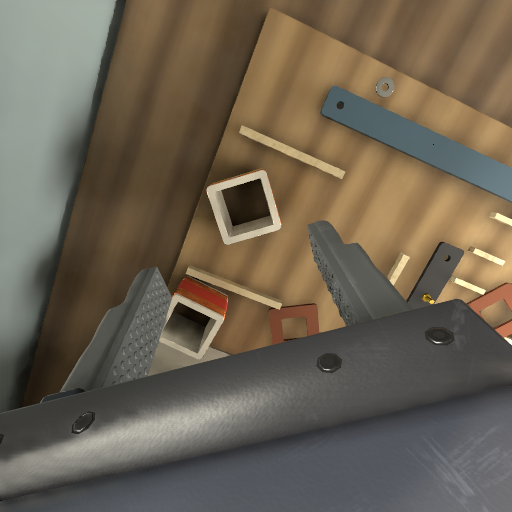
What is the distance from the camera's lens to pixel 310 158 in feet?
1.045

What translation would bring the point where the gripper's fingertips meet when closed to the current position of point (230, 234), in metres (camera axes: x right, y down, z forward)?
(-0.015, -0.024, 0.151)

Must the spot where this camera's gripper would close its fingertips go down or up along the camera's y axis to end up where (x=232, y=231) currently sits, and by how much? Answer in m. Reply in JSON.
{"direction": "up", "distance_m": 0.028}

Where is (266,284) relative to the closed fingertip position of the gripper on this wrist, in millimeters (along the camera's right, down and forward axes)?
(22, 30, 211)

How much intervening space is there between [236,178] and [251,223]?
0.064m

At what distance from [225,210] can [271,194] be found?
6.2cm

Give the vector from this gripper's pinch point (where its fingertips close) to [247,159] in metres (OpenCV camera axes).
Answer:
(0.001, -0.104, 0.172)

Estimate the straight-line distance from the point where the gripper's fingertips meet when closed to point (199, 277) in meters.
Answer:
0.205

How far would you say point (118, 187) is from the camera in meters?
0.349

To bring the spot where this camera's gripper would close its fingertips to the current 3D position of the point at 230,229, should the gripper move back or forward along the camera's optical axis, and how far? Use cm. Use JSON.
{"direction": "forward", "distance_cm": 16.5}

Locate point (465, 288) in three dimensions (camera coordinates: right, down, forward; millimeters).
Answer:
(246, 38, 370)

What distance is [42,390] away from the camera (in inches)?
16.63

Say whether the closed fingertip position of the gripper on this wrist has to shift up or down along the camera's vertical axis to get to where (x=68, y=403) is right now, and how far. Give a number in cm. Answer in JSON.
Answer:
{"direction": "down", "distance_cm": 2.9}

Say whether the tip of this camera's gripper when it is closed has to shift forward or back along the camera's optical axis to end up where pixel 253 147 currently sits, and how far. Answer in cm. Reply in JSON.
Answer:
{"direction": "forward", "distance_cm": 16.9}

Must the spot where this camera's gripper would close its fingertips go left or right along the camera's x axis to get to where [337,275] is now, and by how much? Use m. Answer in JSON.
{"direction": "right", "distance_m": 0.037}

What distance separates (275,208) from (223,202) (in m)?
0.066

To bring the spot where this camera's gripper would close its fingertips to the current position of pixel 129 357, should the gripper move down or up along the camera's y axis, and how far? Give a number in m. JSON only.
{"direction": "down", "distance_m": 0.031}

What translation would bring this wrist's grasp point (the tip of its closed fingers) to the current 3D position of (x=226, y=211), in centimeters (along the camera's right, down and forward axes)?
(-2.1, -5.0, 17.4)

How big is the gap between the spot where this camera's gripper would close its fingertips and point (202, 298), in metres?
0.183

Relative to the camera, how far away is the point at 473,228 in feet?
1.148
